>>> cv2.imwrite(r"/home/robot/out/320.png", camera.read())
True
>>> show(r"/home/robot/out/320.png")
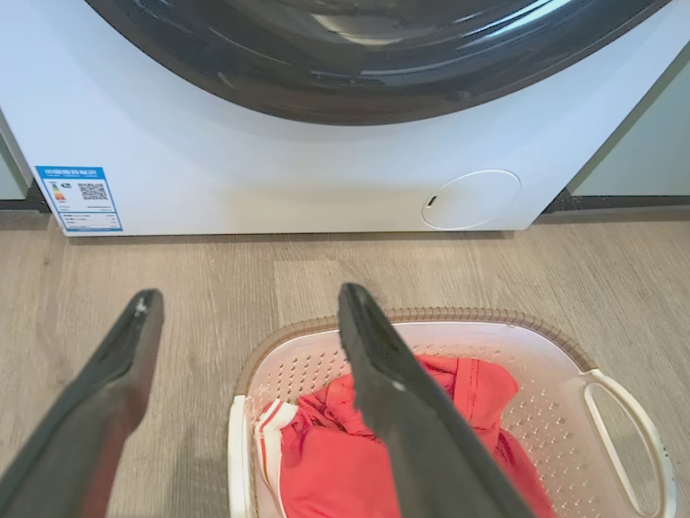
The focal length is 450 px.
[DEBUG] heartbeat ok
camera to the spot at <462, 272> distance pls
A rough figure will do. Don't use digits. six hundred nineteen millimetres
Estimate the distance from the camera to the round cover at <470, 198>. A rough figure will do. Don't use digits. five hundred fifty-two millimetres
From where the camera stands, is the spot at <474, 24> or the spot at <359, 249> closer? the spot at <474, 24>
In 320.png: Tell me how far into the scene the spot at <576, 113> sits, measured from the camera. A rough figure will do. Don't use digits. four hundred sixty-two millimetres
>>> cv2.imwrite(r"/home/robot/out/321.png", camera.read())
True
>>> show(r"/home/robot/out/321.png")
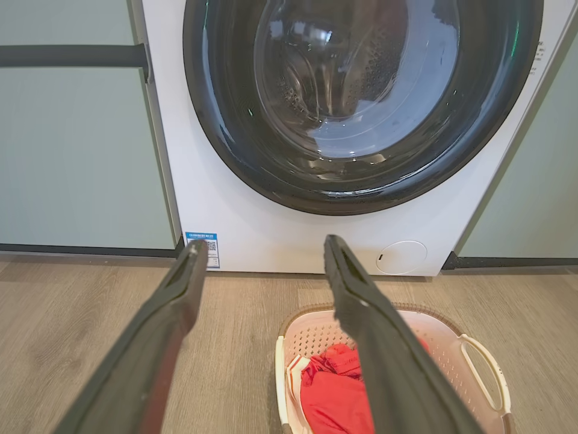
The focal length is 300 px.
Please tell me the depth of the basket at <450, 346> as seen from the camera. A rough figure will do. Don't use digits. four hundred seventy-eight millimetres
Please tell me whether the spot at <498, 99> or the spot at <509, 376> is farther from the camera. the spot at <509, 376>
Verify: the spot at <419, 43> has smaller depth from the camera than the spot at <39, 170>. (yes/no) yes
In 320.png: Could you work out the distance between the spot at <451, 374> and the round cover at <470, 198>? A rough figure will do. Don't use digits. two hundred twenty-one millimetres
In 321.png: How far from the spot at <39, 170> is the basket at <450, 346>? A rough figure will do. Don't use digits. seven hundred eighty millimetres
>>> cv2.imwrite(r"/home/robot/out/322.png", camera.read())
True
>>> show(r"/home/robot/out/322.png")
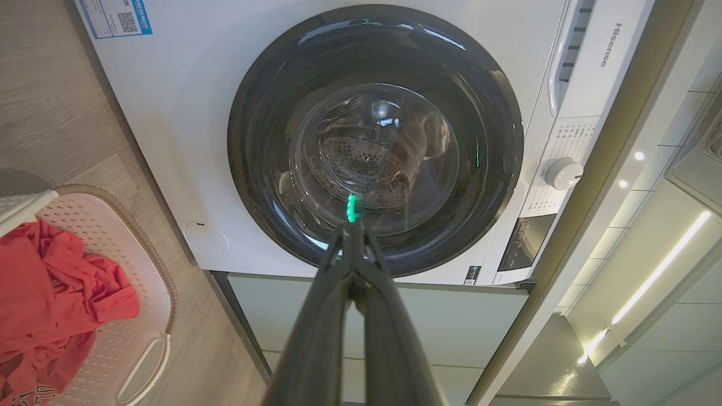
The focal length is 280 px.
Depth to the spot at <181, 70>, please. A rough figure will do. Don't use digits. four hundred twenty-five millimetres
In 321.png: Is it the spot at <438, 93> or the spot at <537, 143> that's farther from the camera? the spot at <537, 143>
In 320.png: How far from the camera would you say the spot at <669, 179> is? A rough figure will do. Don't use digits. six hundred twenty-two millimetres
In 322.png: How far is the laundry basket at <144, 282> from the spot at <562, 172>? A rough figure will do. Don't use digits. six hundred ninety millimetres
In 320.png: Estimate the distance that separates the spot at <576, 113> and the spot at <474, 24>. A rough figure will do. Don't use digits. one hundred eighty-nine millimetres
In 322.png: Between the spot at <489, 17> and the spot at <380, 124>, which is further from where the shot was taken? the spot at <380, 124>
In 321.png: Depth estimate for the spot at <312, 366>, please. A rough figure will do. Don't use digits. five hundred thirteen millimetres
